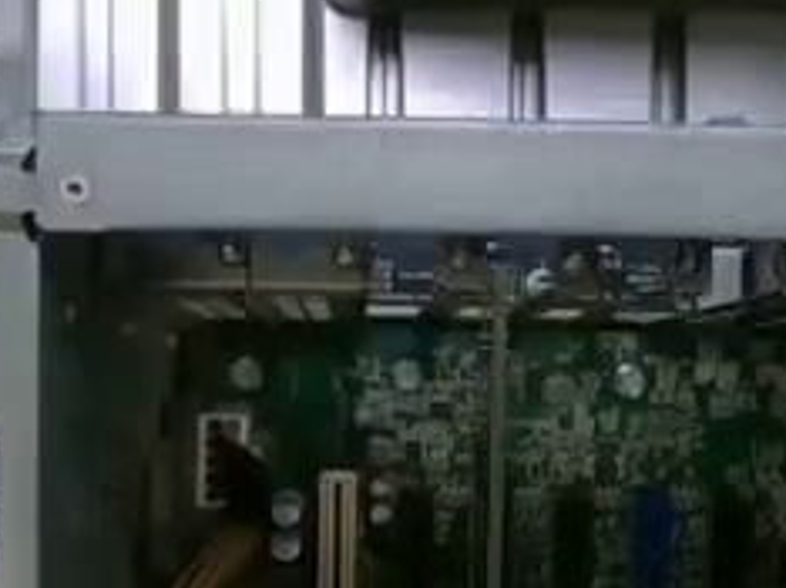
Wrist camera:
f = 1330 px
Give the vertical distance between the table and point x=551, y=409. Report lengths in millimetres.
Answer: 18 millimetres
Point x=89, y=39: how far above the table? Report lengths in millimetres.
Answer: 0 millimetres
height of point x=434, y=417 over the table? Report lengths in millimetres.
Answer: 18 millimetres
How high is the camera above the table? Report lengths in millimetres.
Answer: 364 millimetres
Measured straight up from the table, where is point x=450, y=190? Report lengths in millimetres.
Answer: 171 millimetres
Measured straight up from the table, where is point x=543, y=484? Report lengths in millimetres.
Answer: 18 millimetres
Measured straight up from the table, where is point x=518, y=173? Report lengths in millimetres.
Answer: 171 millimetres
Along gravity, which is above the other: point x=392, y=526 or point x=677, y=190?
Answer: point x=677, y=190
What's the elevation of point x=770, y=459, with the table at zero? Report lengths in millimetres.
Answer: 18 millimetres
